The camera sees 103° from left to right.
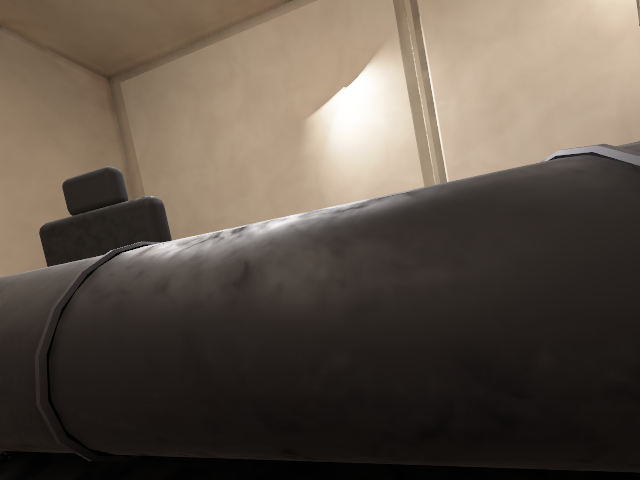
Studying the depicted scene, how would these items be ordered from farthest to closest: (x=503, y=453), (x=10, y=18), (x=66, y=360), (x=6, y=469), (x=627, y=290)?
1. (x=10, y=18)
2. (x=6, y=469)
3. (x=66, y=360)
4. (x=503, y=453)
5. (x=627, y=290)

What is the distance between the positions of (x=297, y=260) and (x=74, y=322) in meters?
0.231

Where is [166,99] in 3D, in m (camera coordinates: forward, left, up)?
(2.520, 1.525, 1.396)

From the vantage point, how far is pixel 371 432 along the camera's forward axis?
0.572 ft

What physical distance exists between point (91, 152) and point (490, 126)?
3550 mm

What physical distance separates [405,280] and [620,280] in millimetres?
112

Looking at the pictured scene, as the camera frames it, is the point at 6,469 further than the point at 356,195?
No

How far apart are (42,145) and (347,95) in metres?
2.564

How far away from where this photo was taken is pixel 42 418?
246 mm

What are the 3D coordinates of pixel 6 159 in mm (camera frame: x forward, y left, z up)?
(1874, 2317, 595)

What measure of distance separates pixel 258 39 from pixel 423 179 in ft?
6.259

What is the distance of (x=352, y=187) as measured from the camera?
7.187ft

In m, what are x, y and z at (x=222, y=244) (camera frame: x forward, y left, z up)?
(0.252, 0.097, -0.004)

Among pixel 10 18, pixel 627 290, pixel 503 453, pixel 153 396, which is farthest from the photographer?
pixel 10 18

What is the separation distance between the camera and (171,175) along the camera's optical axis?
101.82 inches

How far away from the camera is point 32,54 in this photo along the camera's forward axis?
214.2cm

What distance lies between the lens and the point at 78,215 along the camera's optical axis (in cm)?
133.3

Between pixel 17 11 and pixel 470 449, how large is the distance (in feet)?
11.379

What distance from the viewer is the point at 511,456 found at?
165 mm

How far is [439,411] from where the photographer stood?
16.0cm

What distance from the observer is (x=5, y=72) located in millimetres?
1955

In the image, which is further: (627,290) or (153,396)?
(153,396)

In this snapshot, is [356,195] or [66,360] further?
[356,195]
